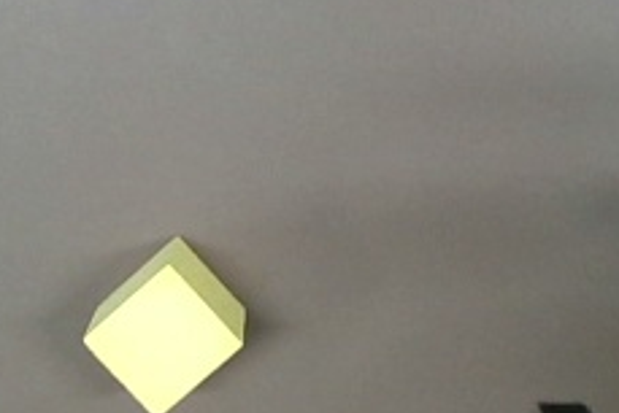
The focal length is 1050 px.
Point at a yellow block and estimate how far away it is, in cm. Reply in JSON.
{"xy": [166, 330], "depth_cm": 56.0}
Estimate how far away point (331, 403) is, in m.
0.628
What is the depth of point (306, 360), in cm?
62.5
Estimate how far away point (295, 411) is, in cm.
62.8
